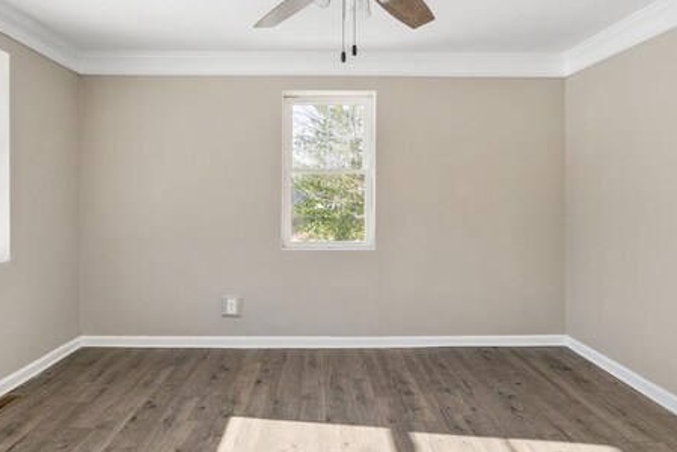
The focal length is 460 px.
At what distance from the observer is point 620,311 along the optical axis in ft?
10.9

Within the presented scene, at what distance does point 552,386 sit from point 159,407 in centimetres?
249

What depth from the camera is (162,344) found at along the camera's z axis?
3.80 m

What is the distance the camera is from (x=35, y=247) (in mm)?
3174

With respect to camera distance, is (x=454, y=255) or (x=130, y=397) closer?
(x=130, y=397)

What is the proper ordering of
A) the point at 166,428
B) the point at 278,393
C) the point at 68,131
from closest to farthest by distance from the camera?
the point at 166,428
the point at 278,393
the point at 68,131

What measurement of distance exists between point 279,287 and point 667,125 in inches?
113

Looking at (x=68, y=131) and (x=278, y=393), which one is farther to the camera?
(x=68, y=131)

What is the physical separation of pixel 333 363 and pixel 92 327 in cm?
202

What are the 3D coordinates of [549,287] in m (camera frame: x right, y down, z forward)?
(1.74, 0.50, 3.97)

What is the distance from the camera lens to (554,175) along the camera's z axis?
391cm

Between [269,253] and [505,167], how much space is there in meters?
2.08

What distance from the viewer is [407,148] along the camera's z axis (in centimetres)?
382

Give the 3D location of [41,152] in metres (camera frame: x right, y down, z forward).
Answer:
(-2.13, -0.52, 3.20)

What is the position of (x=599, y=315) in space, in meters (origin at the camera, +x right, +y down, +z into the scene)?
(1.92, 0.65, 3.58)

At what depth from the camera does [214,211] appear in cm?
378

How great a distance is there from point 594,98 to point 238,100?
2.75 metres

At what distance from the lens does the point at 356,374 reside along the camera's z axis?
3319 mm

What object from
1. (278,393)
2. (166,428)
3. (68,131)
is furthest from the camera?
(68,131)

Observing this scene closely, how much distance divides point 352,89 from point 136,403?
108 inches

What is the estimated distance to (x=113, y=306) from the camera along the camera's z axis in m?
3.78

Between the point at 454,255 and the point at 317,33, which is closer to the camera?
the point at 317,33

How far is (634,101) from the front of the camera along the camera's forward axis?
3.11 m
